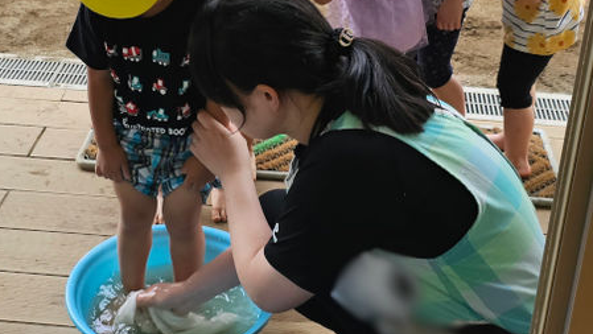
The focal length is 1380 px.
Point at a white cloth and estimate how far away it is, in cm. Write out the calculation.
Position in the image: (172, 321)
Edge pixels: (116, 313), (230, 326)
Apparent size = √((230 - 116)² + (326 - 313)²) = 115 px
Real size ≈ 24.5 cm
Distance = focal length × real size / apparent size = 1380 × 24.5 / 115 = 294.0 cm
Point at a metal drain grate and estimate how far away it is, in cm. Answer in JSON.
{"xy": [75, 77], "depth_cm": 405.8}
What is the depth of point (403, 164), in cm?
231.0
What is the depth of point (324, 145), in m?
2.33
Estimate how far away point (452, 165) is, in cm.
233.0
